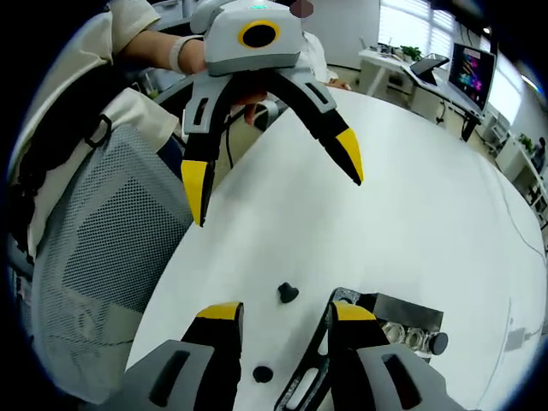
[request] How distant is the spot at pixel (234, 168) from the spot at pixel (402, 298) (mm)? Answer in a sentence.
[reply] The direct distance between the spot at pixel (402, 298) and the spot at pixel (234, 168) works out to 276 millimetres.
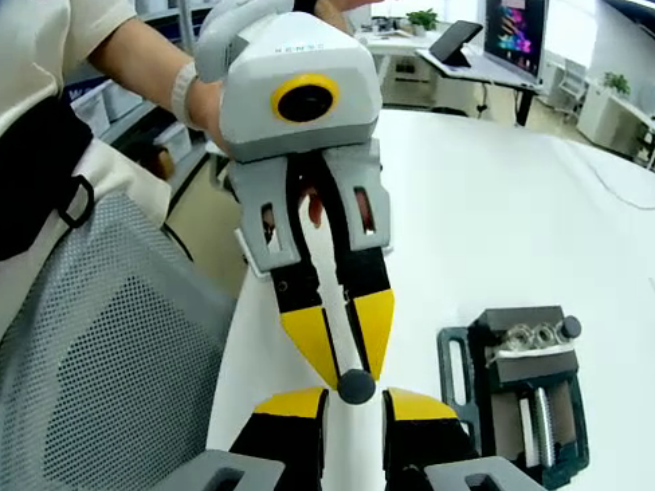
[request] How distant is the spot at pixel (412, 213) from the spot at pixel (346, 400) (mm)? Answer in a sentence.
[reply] The direct distance between the spot at pixel (346, 400) and the spot at pixel (412, 213) works out to 257 millimetres.
